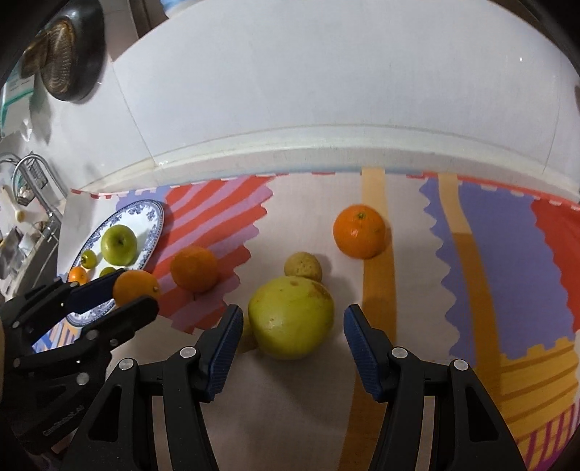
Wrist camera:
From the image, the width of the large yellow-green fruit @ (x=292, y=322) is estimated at 4.5cm.
